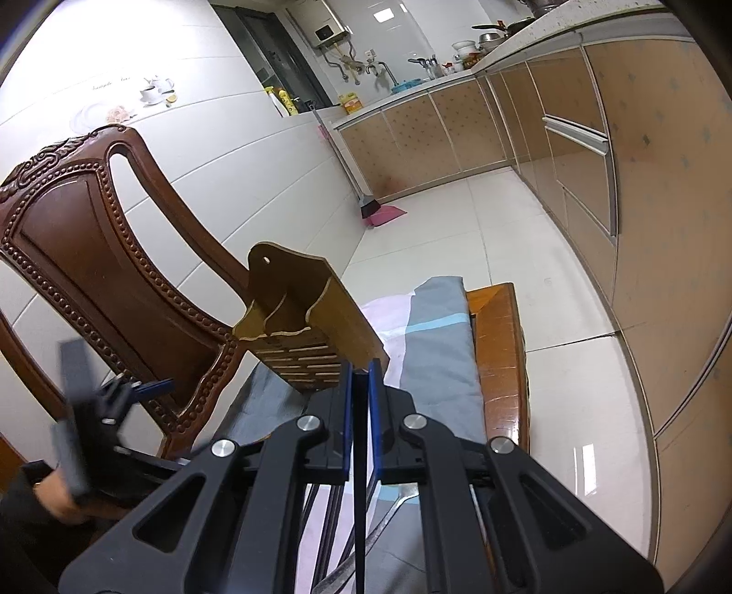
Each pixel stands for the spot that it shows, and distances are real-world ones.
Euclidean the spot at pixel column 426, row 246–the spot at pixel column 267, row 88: 1.35 m.
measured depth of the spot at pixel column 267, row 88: 1.29 m.
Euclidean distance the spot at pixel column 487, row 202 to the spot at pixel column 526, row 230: 0.45 m.
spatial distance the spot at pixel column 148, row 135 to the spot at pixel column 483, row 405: 1.17 m.
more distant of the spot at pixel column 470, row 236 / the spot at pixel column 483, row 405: The spot at pixel column 470, row 236.
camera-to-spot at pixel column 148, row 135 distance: 0.65 m.
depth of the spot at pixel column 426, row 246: 1.42 m.
